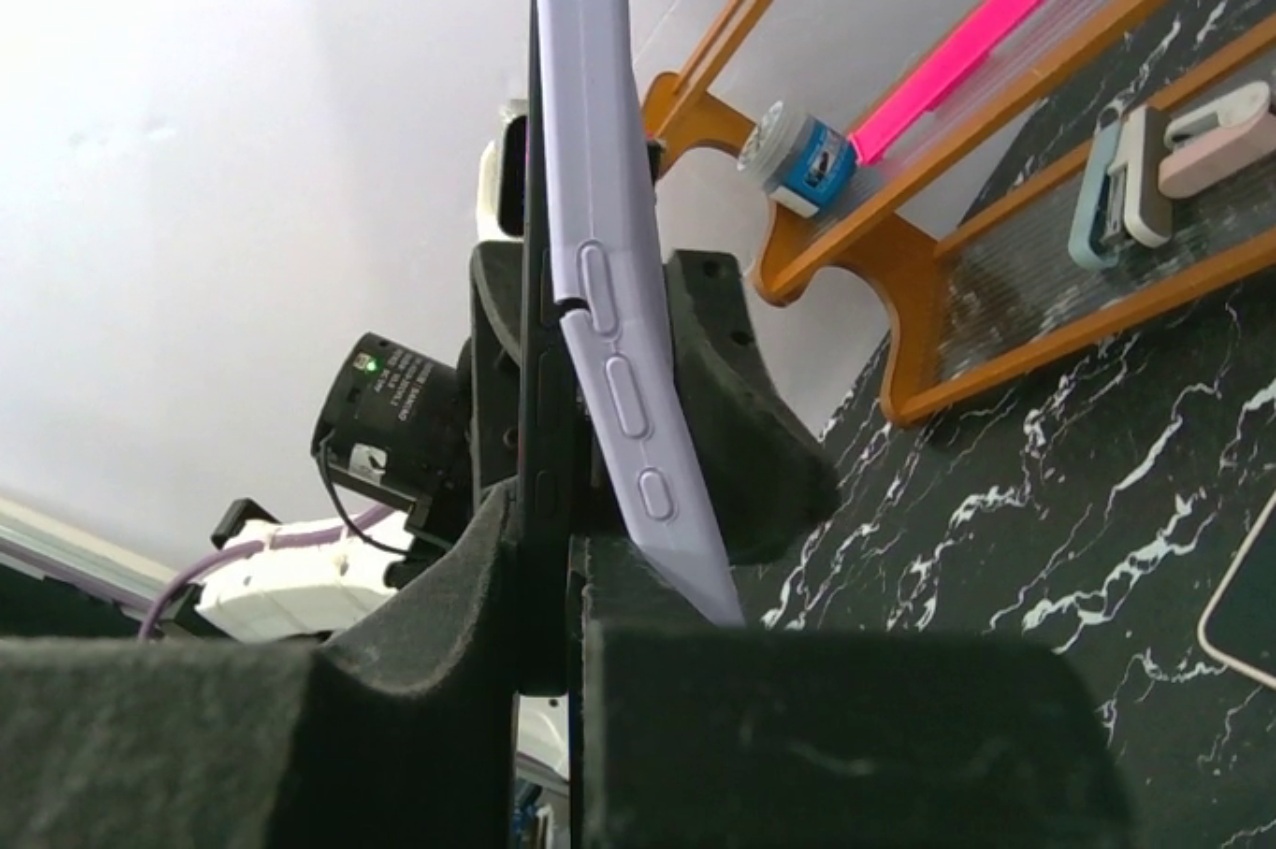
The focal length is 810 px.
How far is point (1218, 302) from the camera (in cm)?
44.0
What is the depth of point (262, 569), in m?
0.459
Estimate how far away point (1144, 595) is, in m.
0.398
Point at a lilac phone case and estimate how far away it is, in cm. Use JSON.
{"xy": [609, 195], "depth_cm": 11.4}
